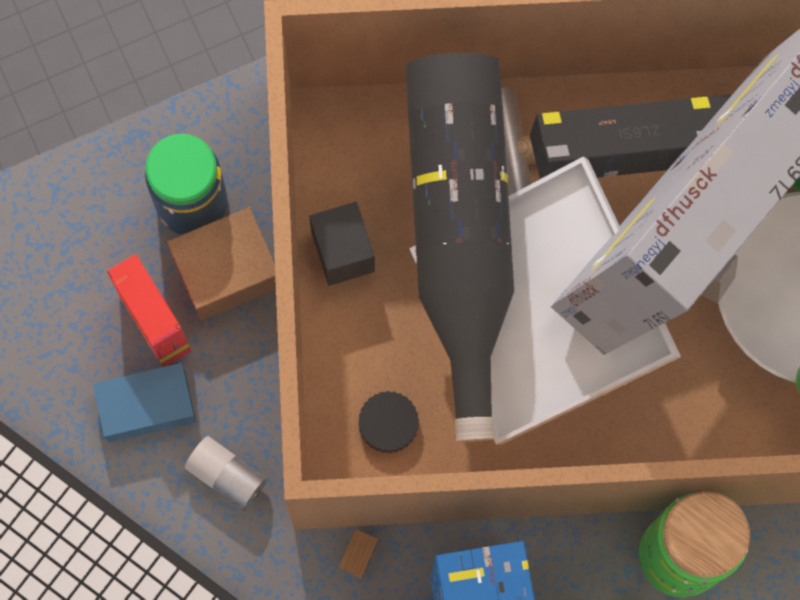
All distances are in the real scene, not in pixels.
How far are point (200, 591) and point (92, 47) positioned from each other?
1293 millimetres

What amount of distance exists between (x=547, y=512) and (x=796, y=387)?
241 millimetres

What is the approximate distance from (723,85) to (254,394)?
0.492m

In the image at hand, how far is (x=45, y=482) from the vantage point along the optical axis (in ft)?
5.377

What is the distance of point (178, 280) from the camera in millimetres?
1697

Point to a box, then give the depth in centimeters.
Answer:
(224, 263), 165.7 centimeters

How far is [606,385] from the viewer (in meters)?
1.547

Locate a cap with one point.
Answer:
(388, 422)

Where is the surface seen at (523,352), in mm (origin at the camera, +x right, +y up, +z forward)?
(99, -42, 1584)

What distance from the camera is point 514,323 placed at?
1.589m

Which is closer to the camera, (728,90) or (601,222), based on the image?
(601,222)

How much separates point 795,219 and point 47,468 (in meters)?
0.663

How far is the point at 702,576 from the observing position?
1.504 m

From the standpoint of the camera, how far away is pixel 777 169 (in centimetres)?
139.4

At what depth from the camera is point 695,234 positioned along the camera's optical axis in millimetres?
1374

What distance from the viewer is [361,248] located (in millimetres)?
1651

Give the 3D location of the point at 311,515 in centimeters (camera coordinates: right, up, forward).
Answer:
(-7.0, -17.1, 157.0)

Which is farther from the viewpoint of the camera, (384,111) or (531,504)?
(384,111)

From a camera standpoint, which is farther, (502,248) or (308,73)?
(308,73)
